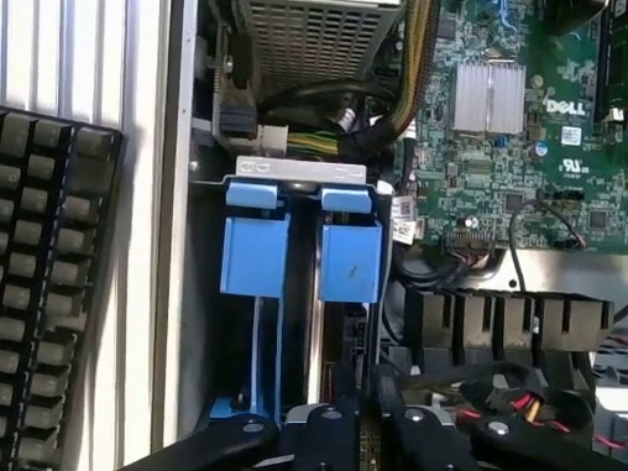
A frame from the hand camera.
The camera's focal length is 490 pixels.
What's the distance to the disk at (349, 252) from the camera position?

6.6 inches

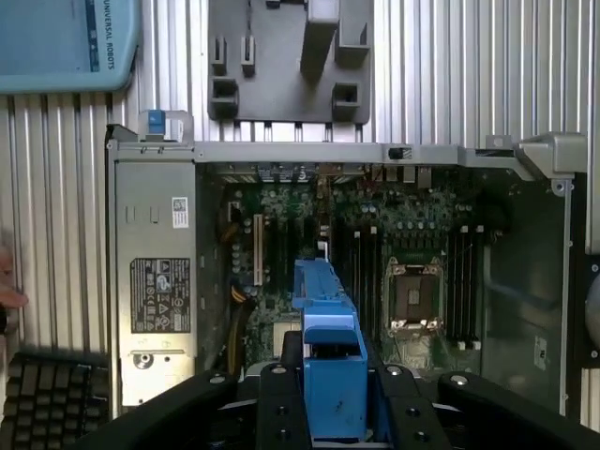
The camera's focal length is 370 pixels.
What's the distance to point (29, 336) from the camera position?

18.7 inches

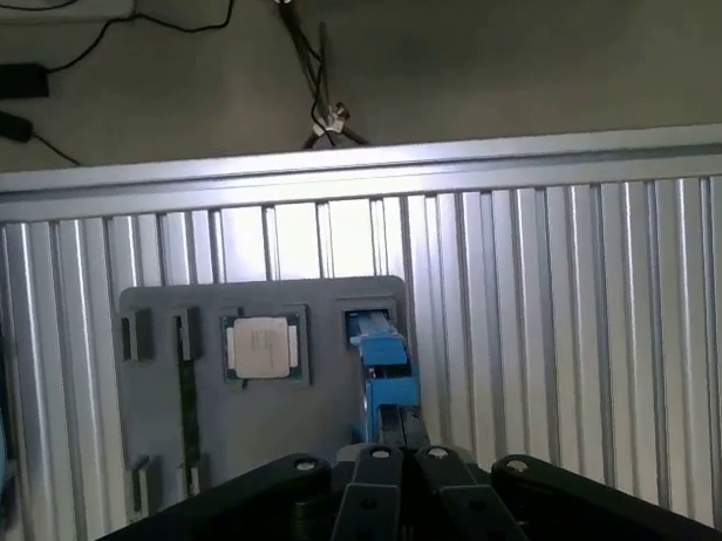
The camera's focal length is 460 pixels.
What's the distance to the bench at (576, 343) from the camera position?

13.2 inches

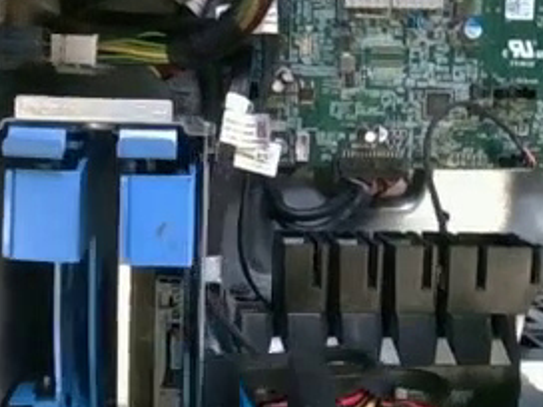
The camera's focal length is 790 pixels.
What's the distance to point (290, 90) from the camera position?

14.2 inches

